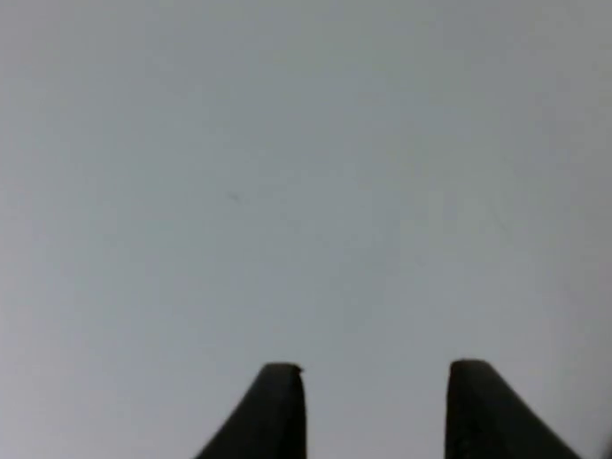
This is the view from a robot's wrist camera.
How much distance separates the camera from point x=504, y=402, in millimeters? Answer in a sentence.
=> The distance from the camera to point x=504, y=402 is 101 mm.
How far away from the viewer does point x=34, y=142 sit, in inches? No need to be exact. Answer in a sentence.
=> In this image, the depth of point x=34, y=142 is roughly 14 in.
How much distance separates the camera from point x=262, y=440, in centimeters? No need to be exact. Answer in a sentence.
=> The depth of point x=262, y=440 is 9 cm.
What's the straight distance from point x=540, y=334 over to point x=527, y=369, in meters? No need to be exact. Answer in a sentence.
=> The direct distance between point x=540, y=334 and point x=527, y=369 works out to 0.02 m.
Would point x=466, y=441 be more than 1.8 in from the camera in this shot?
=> Yes.
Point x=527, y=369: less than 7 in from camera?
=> No.
